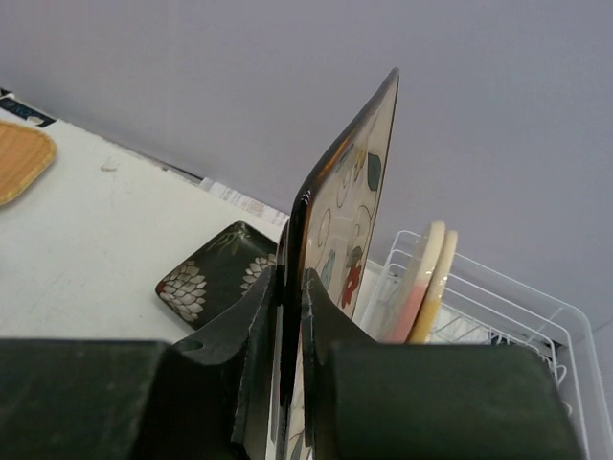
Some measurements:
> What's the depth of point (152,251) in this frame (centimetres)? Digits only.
56.4
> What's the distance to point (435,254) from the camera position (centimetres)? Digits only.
42.3
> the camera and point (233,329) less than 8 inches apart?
yes
